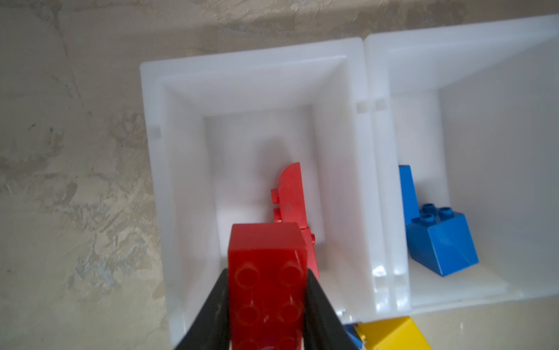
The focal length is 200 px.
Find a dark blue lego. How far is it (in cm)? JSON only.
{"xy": [406, 180], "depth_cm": 15.0}
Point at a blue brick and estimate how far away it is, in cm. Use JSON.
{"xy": [441, 247], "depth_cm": 15.1}
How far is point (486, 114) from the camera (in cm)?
14.7
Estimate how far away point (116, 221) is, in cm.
18.2
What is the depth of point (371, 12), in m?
0.185
